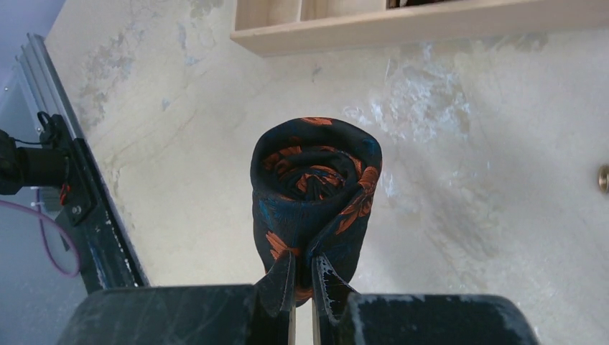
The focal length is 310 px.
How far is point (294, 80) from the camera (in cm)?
33.9
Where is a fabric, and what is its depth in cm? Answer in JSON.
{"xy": [318, 156], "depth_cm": 16.9}
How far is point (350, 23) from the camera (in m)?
0.257
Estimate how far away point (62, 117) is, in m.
0.548
